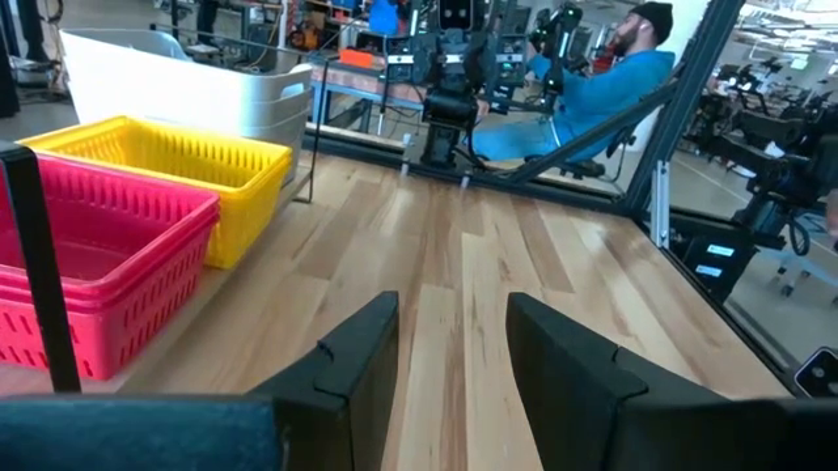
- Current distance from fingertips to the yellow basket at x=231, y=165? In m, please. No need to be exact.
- 0.33 m.
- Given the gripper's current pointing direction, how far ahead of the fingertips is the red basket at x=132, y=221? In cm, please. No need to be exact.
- 17 cm.
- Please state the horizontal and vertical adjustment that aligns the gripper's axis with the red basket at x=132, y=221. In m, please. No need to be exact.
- 0.20 m left; 0.03 m down.
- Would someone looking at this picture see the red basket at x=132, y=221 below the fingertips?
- No.
